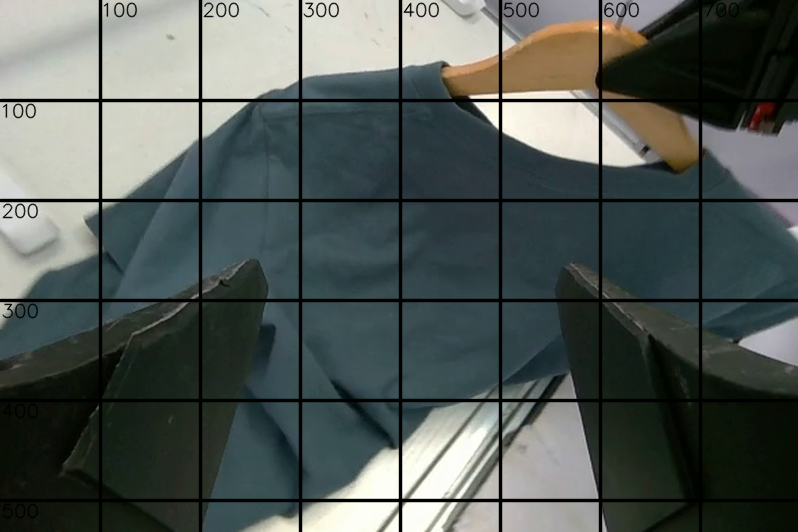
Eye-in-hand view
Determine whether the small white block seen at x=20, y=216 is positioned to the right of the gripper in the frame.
No
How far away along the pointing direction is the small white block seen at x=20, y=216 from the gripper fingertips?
17.3 cm
